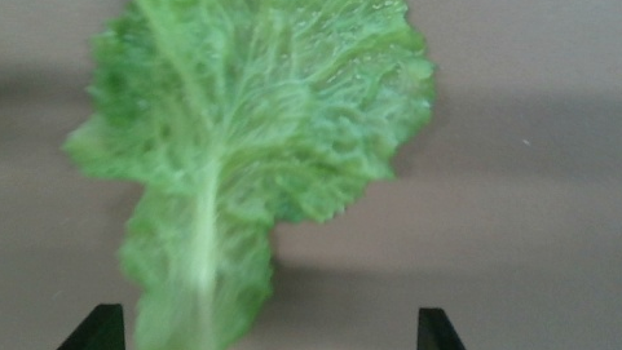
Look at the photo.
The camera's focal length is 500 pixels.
Report the green lettuce leaf's offset above or below the gripper's aim line in the tool frame. Reply in plain English.

In the wrist camera image, the vertical offset of the green lettuce leaf from the gripper's pointing line is 7.6 centimetres up.

How far past the fingertips, in the pointing direction, is the green lettuce leaf? Reply in plain English.

Moving straight along its axis, the tool tip reaches the level of the green lettuce leaf after 1.1 centimetres.

what sideways move puts the gripper in line with the green lettuce leaf? Reply in plain English.

The left/right gap between the gripper fingers and the green lettuce leaf measures 0.5 centimetres to the left.

